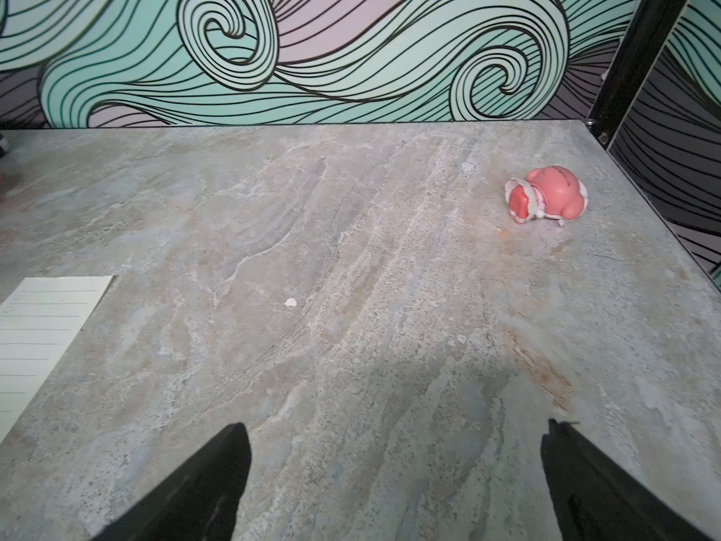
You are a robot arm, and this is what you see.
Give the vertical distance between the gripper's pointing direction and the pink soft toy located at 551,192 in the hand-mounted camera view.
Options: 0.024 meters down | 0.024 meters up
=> 0.024 meters up
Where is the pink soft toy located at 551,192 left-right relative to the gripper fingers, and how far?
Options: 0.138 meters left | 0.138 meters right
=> 0.138 meters right
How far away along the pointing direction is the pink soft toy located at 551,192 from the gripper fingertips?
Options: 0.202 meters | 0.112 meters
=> 0.202 meters
